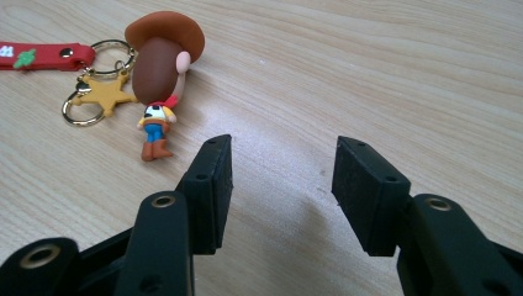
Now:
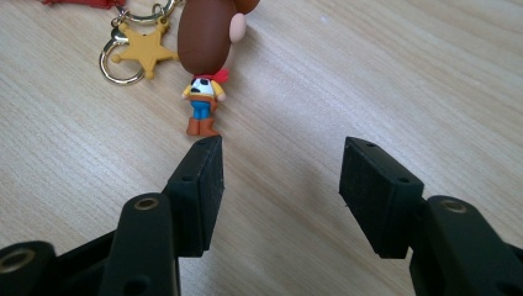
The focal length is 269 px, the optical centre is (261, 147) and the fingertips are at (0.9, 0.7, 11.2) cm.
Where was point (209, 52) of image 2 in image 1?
[159, 81]
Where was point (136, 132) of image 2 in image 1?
[92, 165]
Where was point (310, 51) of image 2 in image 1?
[253, 84]
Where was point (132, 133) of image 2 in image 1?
[88, 166]
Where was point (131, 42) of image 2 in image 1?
[93, 89]
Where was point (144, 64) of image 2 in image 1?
[104, 105]
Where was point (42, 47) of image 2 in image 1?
[9, 104]
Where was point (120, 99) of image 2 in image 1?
[79, 138]
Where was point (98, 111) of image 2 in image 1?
[55, 151]
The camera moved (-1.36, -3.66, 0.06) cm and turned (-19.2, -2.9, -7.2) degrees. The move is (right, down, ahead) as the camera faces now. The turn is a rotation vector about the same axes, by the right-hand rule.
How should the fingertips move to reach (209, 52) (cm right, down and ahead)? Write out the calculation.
In image 1: (159, 81)
Lens distortion: small
With the camera's turn undone = (159, 81) rotated by (19.2, 2.9, 7.2) degrees = (176, -39)
Shift in y = -39 − 52 = -91 px
Pixels from centre = -39 − 147 = -186 px
Depth = (focal length × move down − pixels from centre × move ahead) ÷ shift = (269 × (-3.66) − (-186) × 0.06) ÷ (-91) = (-984.54 − (-11.16)) ÷ (-91) = -973.38 ÷ (-91) = 10.7 cm
Right of the camera = (x − centre x) × depth ÷ focal length = (209 − 261) × 10.7 ÷ 269 = -2.1 cm
Down from the camera = (y − centre y) × depth ÷ focal length = (52 − 147) × 10.7 ÷ 269 = -3.8 cm
From the fingertips = (right, down, depth) − fingertips = (-2.1, -3.8, 10.7) − (0.9, 0.7, 11.2) = (-3.0, -4.5, -0.5) cm
Between the fingers? no
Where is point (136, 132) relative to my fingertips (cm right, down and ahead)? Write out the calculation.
In image 1: (92, 165)
Lens distortion: small
With the camera's turn undone = (92, 165) rotated by (19.2, 2.9, 7.2) degrees = (108, 53)
Shift in y = 53 − 132 = -79 px
Pixels from centre = 53 − 147 = -94 px
Depth = (focal length × move down − pixels from centre × move ahead) ÷ shift = (269 × (-3.66) − (-94) × 0.06) ÷ (-79) = (-984.54 − (-5.64)) ÷ (-79) = -978.9 ÷ (-79) = 12.4 cm
Right of the camera = (x − centre x) × depth ÷ focal length = (136 − 261) × 12.4 ÷ 269 = -5.8 cm
Down from the camera = (y − centre y) × depth ÷ focal length = (132 − 147) × 12.4 ÷ 269 = -0.7 cm
From the fingertips = (right, down, depth) − fingertips = (-5.8, -0.7, 12.4) − (0.9, 0.7, 11.2) = (-6.7, -1.4, 1.2) cm
Between the fingers? no
